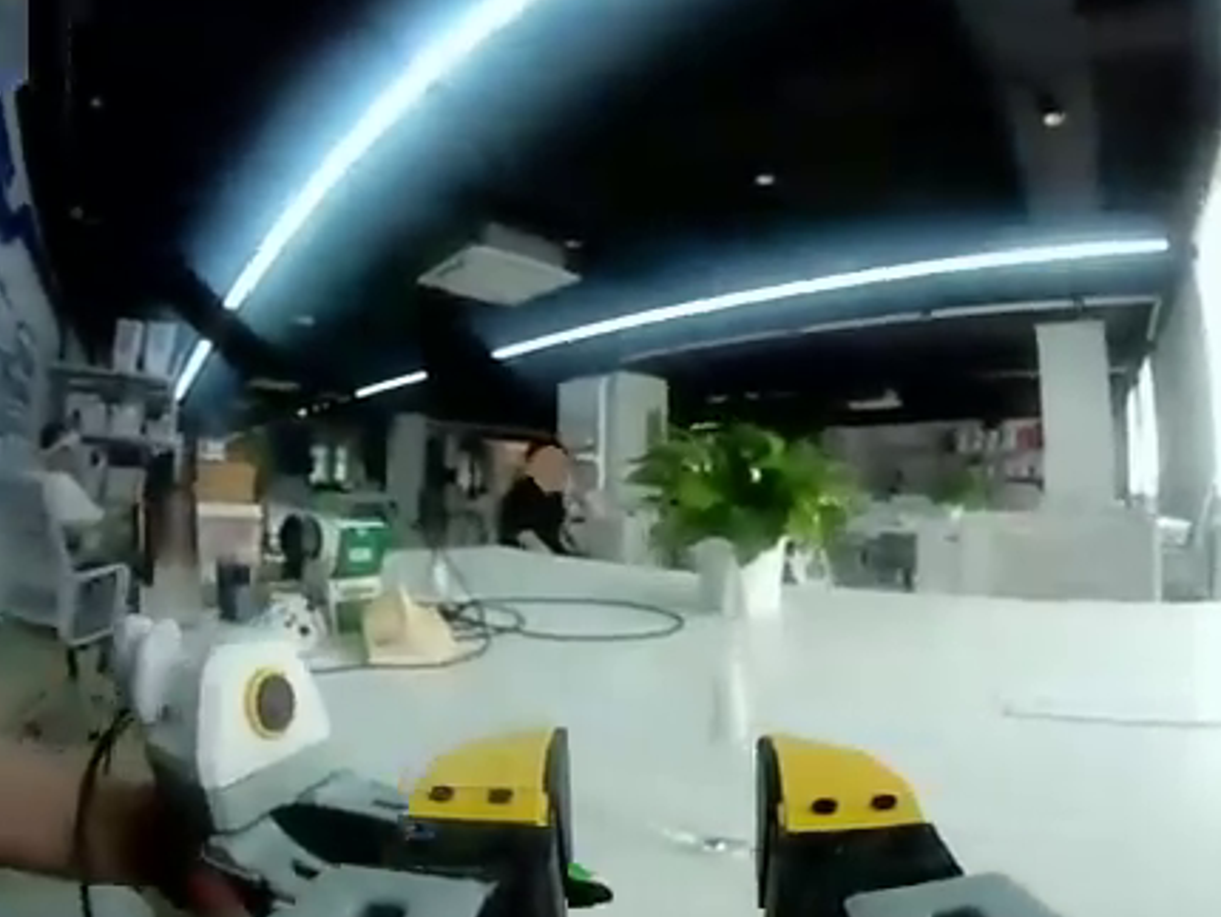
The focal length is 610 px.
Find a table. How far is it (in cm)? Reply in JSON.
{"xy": [1114, 802], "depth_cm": 27.2}
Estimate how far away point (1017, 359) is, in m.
4.865
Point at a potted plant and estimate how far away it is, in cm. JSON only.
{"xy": [745, 489], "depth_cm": 90.2}
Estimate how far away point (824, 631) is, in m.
0.867
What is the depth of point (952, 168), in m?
2.699
